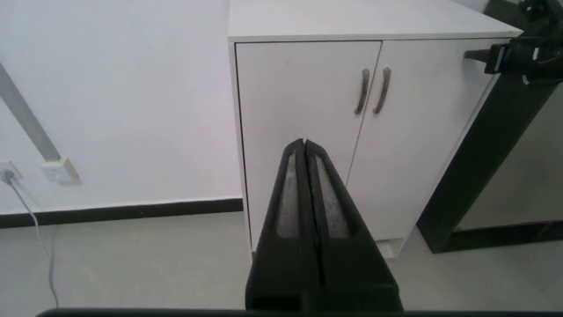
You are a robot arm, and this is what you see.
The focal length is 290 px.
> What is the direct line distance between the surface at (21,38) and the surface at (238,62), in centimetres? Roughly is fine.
Approximately 58 cm.
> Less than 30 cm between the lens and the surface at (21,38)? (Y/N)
N.
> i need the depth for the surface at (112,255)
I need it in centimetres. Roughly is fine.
Approximately 101 cm.
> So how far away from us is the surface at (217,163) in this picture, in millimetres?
Approximately 989 mm.
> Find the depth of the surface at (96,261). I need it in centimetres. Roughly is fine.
Approximately 99 cm.
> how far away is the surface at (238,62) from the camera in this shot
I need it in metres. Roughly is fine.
Approximately 0.46 m.
